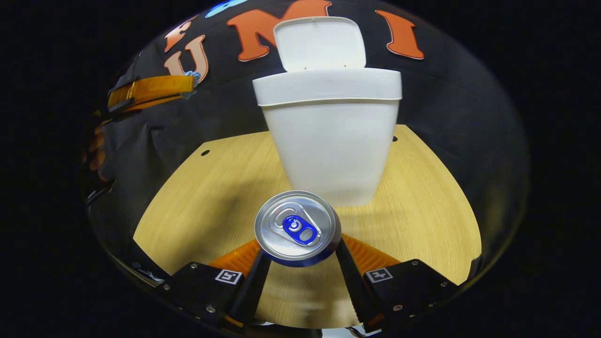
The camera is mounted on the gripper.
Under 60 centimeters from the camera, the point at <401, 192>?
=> Yes.
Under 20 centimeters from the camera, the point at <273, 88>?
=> Yes.
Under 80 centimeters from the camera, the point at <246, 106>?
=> Yes.
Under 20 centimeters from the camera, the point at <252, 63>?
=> No.
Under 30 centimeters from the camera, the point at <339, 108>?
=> Yes.
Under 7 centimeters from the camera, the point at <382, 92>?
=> No.
